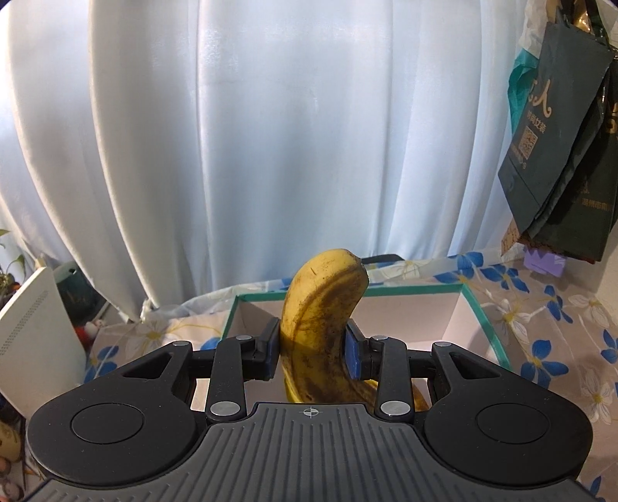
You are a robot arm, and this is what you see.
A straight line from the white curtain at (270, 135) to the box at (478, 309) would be 0.37 m long.
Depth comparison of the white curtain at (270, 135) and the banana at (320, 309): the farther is the white curtain.
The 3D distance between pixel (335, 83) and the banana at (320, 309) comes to 0.38 m.
